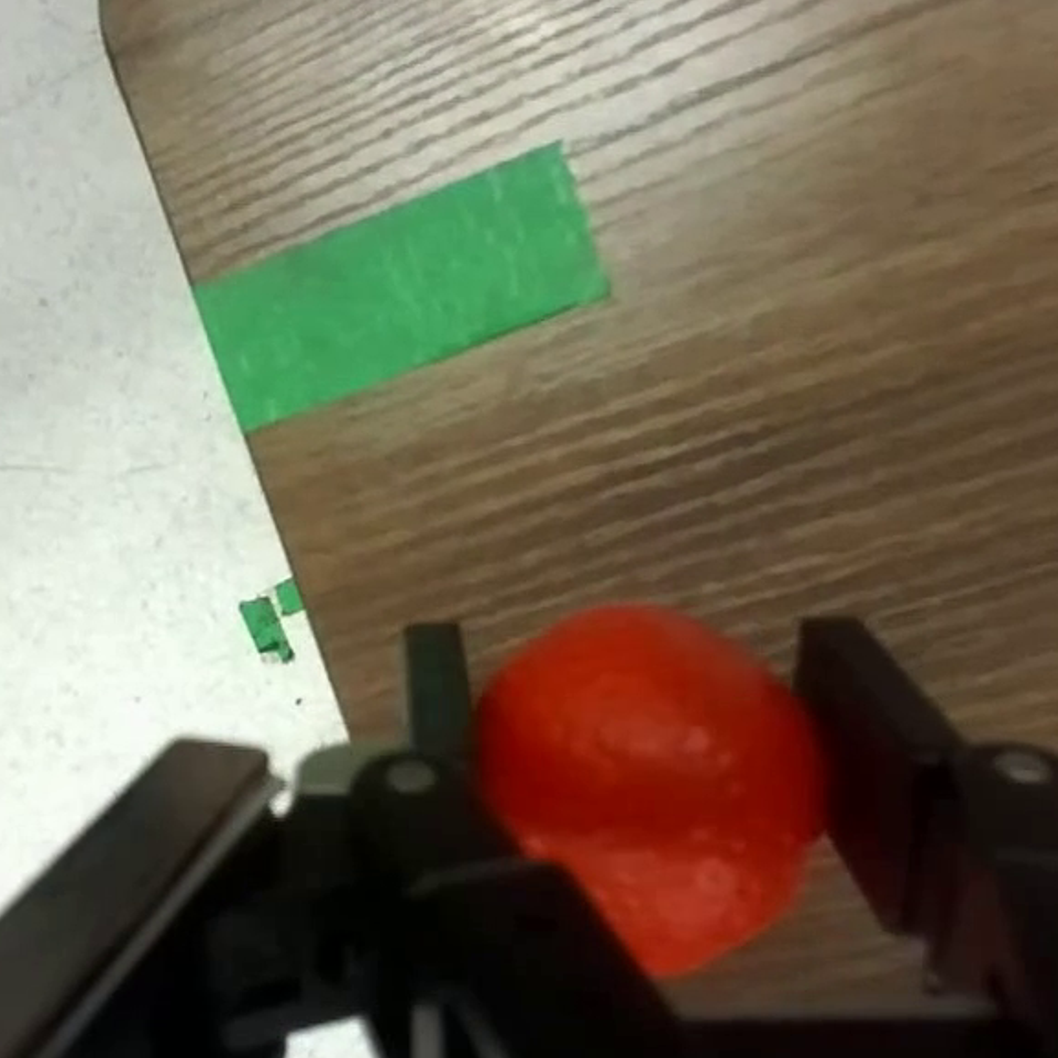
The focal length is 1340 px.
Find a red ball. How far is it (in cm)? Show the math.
Position in the image: (648, 787)
Edge pixels: (531, 640), (791, 904)
Size in pixels = √((791 - 531)² + (904 - 640)²) = 371 px
Actual size ≈ 4.1 cm
Depth = focal length × actual size / size in pixels = 1340 × 4.1 / 371 = 14.8 cm
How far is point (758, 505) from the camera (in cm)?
19.0
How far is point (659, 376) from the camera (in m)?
0.191
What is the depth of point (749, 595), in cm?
19.1
